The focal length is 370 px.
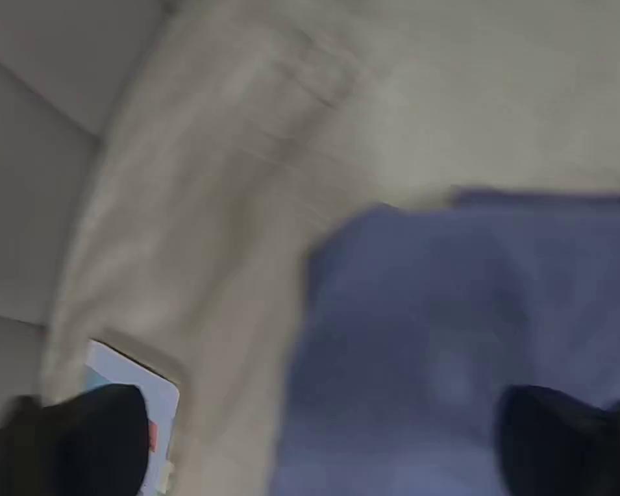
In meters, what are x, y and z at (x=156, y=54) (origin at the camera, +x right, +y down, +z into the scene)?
(-0.151, -0.183, 0.305)

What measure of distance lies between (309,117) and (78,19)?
0.22m

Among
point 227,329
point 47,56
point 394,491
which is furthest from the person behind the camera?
point 47,56

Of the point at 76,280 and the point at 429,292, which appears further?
the point at 76,280

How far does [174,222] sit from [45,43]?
18.1cm

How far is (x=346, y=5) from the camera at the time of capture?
0.23 m

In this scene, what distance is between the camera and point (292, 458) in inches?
5.68

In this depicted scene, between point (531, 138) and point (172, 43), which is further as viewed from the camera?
point (172, 43)

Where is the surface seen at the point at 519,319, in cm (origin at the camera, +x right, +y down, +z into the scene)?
(8.1, 2.9, 12.7)

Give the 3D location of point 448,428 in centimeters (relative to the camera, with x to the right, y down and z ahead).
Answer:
(5.3, 7.1, 12.7)

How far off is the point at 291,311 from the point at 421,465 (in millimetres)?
91

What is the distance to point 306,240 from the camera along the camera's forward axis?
18.4 centimetres

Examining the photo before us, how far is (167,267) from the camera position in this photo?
21.5 cm

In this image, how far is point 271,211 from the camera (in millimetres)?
197

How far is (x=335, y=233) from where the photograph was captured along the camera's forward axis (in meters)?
0.18

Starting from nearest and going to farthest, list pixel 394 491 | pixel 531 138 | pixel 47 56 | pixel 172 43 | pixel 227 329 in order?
pixel 394 491 → pixel 531 138 → pixel 227 329 → pixel 47 56 → pixel 172 43

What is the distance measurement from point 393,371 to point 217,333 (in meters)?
0.10

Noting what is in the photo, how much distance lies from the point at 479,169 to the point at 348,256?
0.243 feet

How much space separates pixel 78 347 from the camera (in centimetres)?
23.2

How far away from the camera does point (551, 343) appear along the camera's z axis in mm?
118

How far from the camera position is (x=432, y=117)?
17.6 cm

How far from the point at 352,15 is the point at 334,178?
130 mm

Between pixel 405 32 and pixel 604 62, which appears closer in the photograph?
pixel 604 62
